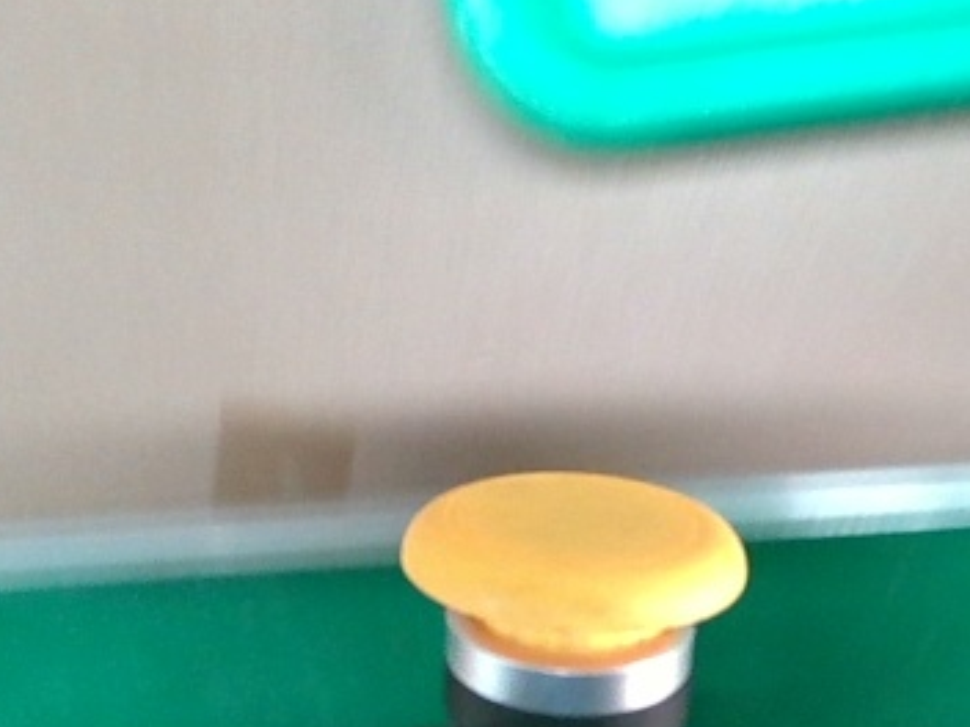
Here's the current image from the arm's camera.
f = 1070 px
[INFO] the yellow button est. width: 0.040 m
[INFO] the yellow button distance from lens: 0.123 m
